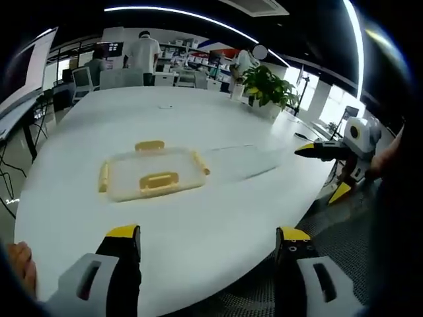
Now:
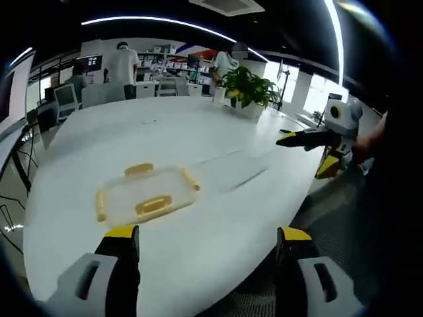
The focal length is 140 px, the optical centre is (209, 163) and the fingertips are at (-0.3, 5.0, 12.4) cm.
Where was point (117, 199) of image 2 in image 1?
[122, 171]
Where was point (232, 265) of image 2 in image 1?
[235, 261]
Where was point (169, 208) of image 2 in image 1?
[175, 187]
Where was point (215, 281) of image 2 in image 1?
[213, 274]
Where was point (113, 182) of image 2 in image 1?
[121, 156]
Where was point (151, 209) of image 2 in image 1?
[156, 184]
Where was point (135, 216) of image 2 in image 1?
[138, 191]
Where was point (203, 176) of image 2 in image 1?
[214, 161]
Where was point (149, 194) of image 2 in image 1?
[156, 170]
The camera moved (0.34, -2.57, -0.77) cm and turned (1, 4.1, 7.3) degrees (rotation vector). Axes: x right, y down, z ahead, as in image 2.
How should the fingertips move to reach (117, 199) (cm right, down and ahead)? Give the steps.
Same point in image 1: (122, 171)
Lens distortion: too large to triangulate
Depth ≈ 21.4 cm
Right of the camera ≈ -17.3 cm
Down from the camera ≈ 6.7 cm
Offset = (right, down, depth) - fingertips = (-17.3, 6.7, 21.4) - (-0.3, 5.0, 12.4) = (-17.0, 1.7, 9.0) cm
Between the fingers? no
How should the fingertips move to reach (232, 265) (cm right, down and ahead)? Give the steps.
Same point in image 1: (235, 261)
Lens distortion: too large to triangulate
Depth ≈ 16.3 cm
Right of the camera ≈ 3.4 cm
Down from the camera ≈ 15.0 cm
Offset = (right, down, depth) - fingertips = (3.4, 15.0, 16.3) - (-0.3, 5.0, 12.4) = (3.7, 10.0, 3.9) cm
Between the fingers? no
